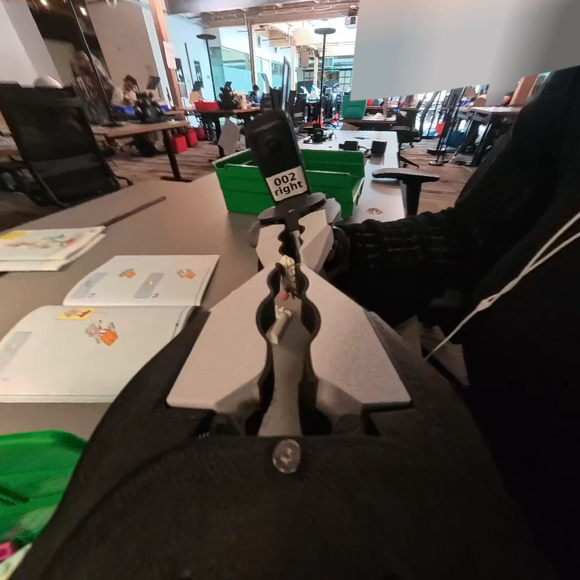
[request] What's the depth to point column 14, row 92?
[reply] Point column 14, row 92 has a depth from the camera of 1316 millimetres.
[request] Is point column 326, row 368 nearer to the camera than point column 83, row 169, or the other way round?
[reply] Between point column 83, row 169 and point column 326, row 368, the one more in the foreground is point column 326, row 368.
[request] Length of the straight line joining point column 83, row 169 and point column 14, row 92?
[reply] As the crow flies, point column 83, row 169 to point column 14, row 92 is 479 millimetres.
